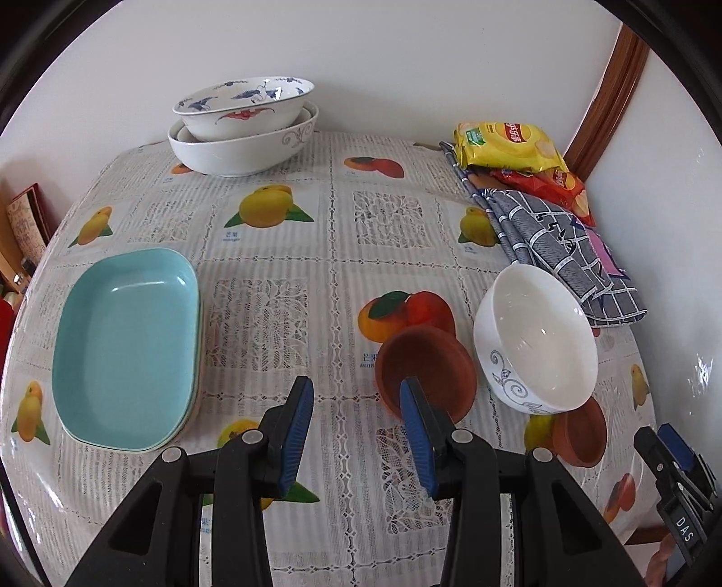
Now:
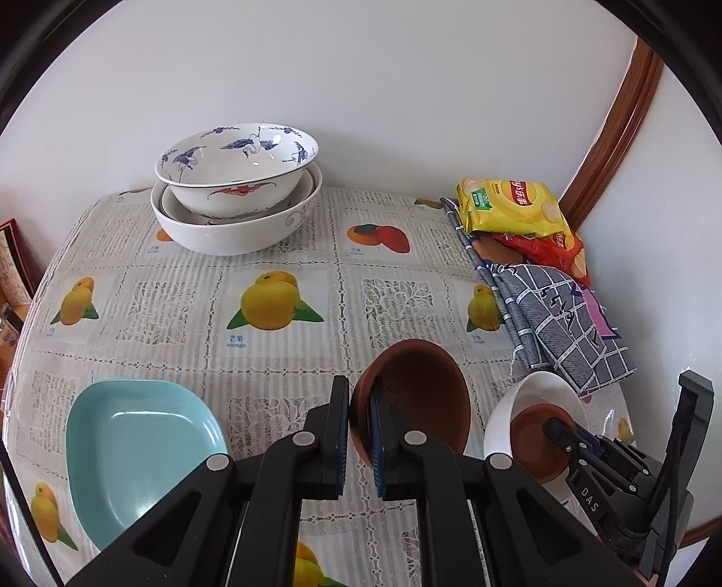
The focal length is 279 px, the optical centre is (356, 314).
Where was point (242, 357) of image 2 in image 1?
[235, 248]
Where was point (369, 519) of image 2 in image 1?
[340, 405]
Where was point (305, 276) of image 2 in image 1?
[300, 188]
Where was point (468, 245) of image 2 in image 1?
[464, 178]
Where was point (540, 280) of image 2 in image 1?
[536, 206]
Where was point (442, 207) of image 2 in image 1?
[441, 150]
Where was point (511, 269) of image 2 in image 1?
[503, 191]
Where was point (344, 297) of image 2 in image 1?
[335, 203]
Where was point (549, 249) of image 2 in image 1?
[548, 187]
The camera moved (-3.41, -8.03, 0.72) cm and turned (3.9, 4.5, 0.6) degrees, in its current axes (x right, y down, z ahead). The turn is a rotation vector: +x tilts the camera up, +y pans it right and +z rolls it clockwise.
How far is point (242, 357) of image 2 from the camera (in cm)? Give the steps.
Match in image 1: (235, 248)
Lens distortion: too large to triangulate
Depth ≈ 22.1 cm
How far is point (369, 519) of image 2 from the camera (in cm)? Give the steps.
Match in image 1: (340, 405)
Lens distortion: too large to triangulate
Depth ≈ 16.9 cm
